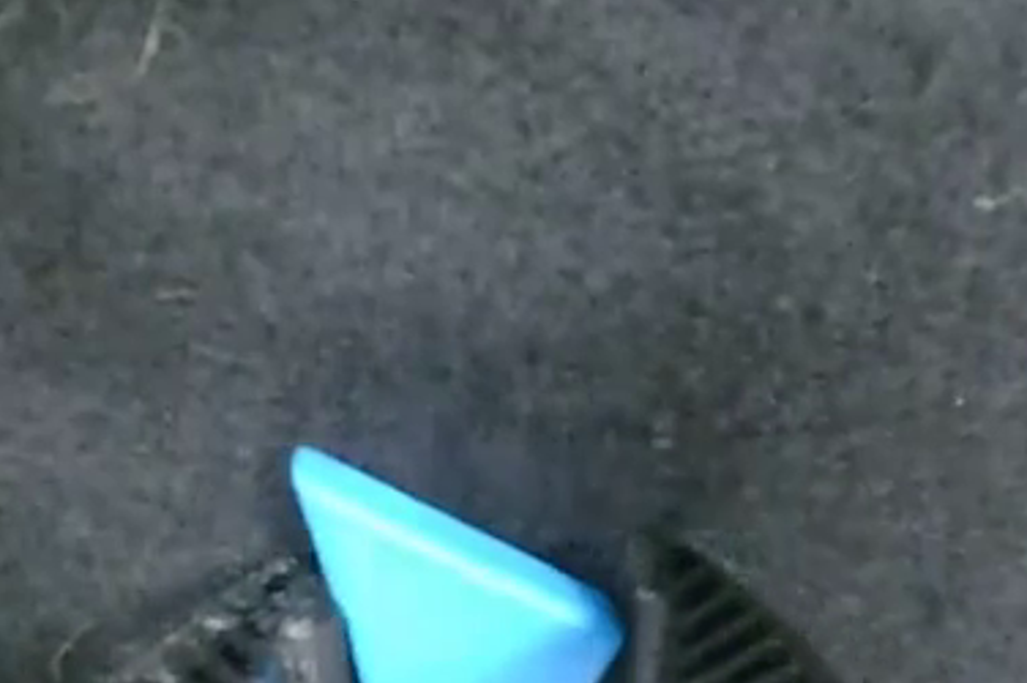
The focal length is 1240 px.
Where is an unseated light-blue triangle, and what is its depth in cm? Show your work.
Pixel: (482, 646)
Opposite edges: (360, 676), (598, 597)
Apparent size = √((598 − 360)² + (676 − 597)²) = 251 px
Actual size ≈ 2.5 cm
Depth = focal length × actual size / apparent size = 1240 × 2.5 / 251 = 12.4 cm
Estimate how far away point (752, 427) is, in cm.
12.4
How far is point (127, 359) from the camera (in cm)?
11.4
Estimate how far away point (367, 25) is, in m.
0.105
